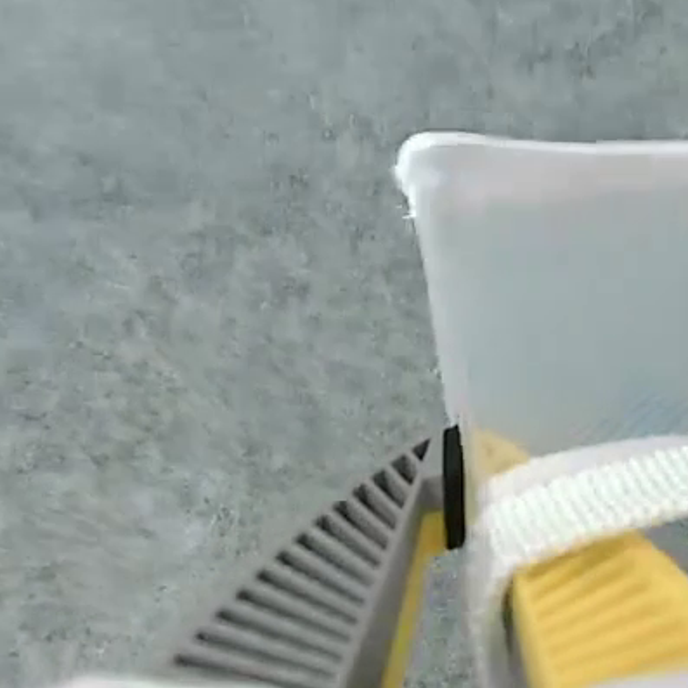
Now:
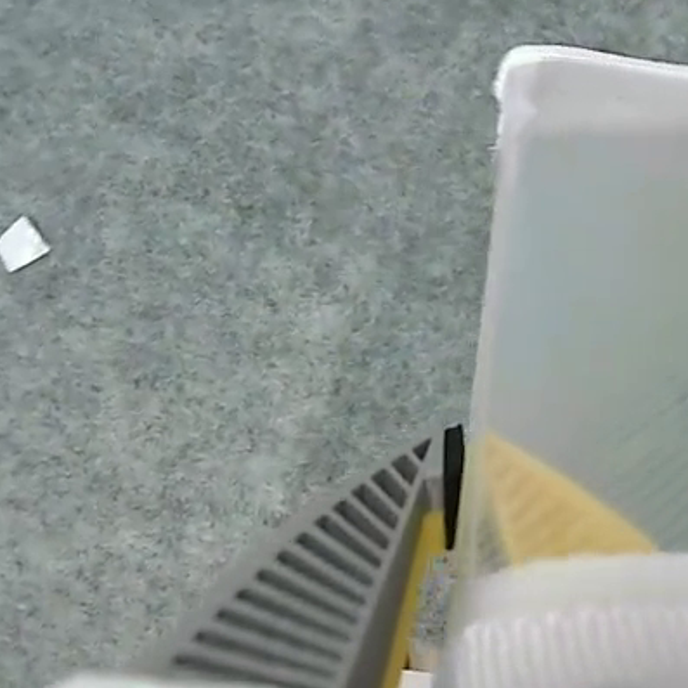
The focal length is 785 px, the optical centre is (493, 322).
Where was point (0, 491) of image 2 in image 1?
out of view
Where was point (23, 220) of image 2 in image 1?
out of view
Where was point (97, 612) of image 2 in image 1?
out of view
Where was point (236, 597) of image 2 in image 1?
on the gripper
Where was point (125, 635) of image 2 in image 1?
out of view
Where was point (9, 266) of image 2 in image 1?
out of view
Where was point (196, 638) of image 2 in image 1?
on the gripper
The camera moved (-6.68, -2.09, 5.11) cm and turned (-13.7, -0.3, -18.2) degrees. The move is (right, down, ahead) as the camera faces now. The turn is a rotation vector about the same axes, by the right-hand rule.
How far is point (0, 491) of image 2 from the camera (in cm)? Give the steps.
Match in image 1: out of view, so can't triangulate
Depth: about 24.8 cm
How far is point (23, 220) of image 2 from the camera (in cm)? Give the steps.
Match in image 1: out of view, so can't triangulate
Depth: about 23.4 cm
